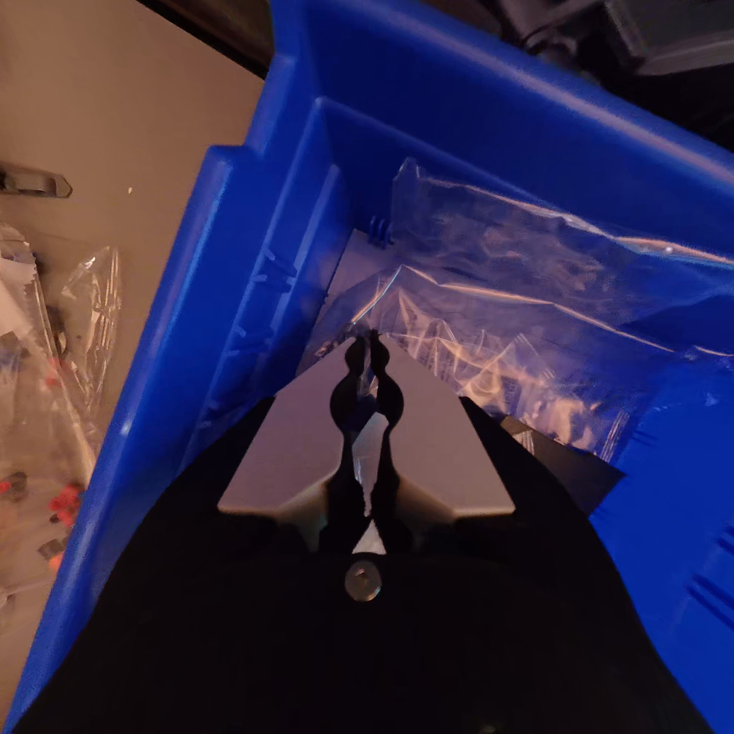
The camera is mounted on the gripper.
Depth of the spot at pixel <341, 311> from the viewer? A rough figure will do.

15 cm

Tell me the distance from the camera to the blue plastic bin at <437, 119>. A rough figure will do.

7 cm

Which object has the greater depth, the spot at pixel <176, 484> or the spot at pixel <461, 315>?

the spot at pixel <461, 315>

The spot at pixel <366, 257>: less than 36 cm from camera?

yes

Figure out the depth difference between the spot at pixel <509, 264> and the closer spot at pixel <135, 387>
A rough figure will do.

6 cm

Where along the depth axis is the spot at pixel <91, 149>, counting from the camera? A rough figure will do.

15 cm

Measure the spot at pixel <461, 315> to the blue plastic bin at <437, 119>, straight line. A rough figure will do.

10 cm

